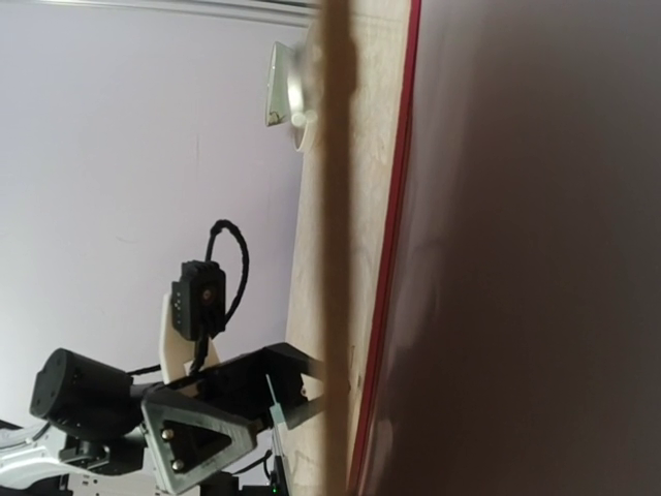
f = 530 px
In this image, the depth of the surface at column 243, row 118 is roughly 88 cm.
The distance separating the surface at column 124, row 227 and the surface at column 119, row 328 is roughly 18 cm.
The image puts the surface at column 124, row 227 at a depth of 87 cm.
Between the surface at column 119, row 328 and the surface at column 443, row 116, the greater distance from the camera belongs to the surface at column 119, row 328.
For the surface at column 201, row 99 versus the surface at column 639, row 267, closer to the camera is the surface at column 639, row 267.
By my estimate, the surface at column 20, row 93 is 79 cm from the camera.
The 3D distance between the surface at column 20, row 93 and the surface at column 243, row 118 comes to 39 cm.
